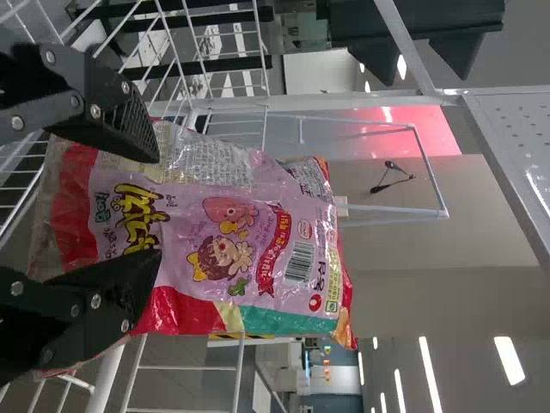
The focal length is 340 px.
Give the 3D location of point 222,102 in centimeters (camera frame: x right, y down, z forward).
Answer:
(-7.5, -13.4, 44.7)

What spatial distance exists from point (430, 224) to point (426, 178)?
287 mm

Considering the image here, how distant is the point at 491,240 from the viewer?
1404 millimetres

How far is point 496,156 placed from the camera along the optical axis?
34.4 centimetres

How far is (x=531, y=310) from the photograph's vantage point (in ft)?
5.20

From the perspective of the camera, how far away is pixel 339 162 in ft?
5.99

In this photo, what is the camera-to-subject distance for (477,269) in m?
1.34

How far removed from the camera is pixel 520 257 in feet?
4.40

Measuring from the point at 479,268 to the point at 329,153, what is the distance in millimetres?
916

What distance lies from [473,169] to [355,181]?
593mm

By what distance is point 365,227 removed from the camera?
1.52 m

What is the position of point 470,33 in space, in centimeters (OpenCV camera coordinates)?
(79.7, -71.5, 139.5)

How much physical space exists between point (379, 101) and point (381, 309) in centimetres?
142.1

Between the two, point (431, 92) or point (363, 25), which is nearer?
point (431, 92)

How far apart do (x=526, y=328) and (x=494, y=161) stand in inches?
74.26

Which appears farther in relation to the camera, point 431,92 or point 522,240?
point 522,240

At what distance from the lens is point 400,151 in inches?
72.03

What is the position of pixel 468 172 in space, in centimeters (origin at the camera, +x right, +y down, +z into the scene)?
(94.3, -15.9, 167.1)

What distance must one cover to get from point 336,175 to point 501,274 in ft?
2.78

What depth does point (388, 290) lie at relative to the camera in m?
1.49
